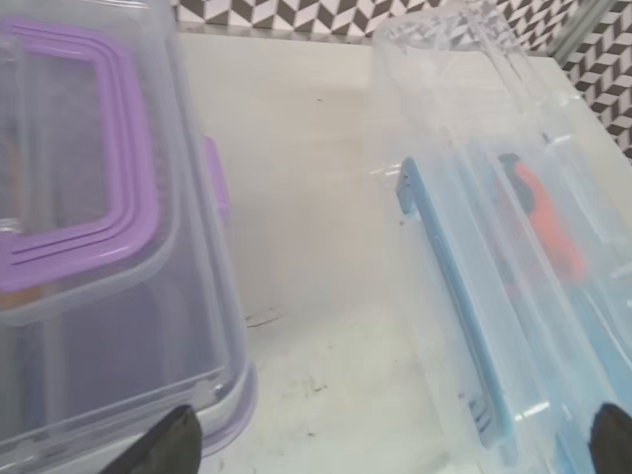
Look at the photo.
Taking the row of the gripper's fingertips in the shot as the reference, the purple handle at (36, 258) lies above it.
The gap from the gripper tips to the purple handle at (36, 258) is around 12.8 centimeters.
